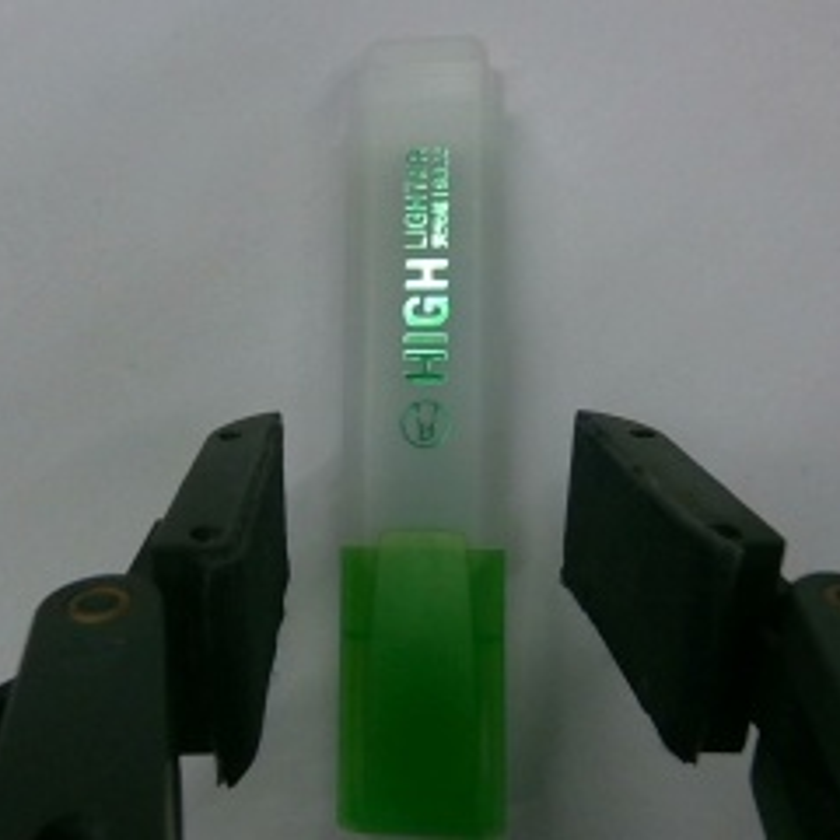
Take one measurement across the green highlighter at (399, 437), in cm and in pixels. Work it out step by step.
Real size ≈ 2.1 cm
Endpoints: (348, 437), (488, 437)
Apparent size = 488 − 348 = 140 px
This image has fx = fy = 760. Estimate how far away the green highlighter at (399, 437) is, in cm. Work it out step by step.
Distance = focal length × real size ÷ apparent size = 760 × 2.1 ÷ 140 = 11.4 cm
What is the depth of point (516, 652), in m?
0.121
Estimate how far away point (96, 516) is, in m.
0.131
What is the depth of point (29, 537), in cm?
13.1
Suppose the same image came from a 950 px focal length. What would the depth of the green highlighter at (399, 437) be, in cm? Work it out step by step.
Distance = focal length × real size ÷ apparent size = 950 × 2.1 ÷ 140 = 14.2 cm
